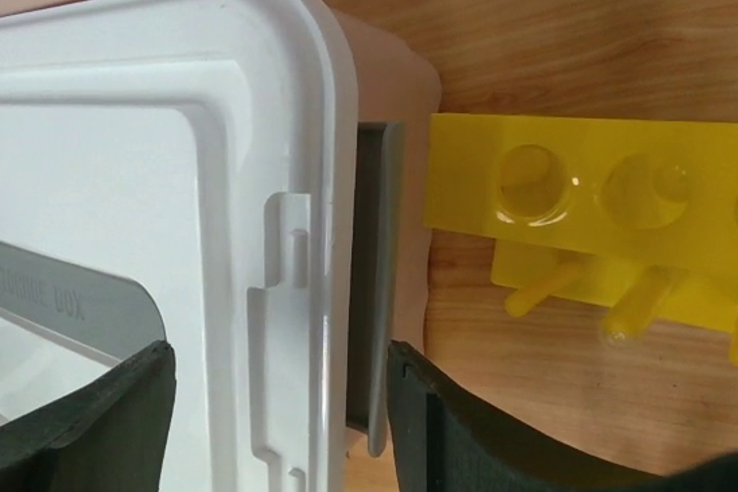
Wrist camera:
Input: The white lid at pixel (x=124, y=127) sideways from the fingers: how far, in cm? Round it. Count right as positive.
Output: -5
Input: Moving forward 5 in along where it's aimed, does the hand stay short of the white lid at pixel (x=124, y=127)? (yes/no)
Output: No
